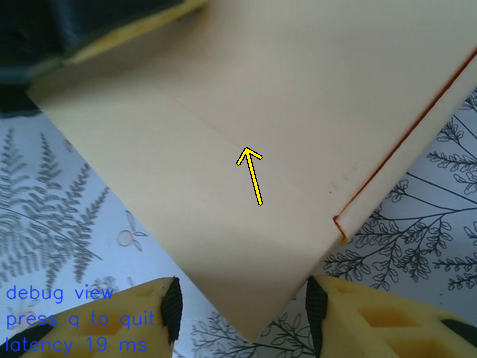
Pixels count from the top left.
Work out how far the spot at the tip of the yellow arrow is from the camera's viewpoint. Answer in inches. It's 3.6 inches away.
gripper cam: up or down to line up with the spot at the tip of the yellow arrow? It's up.
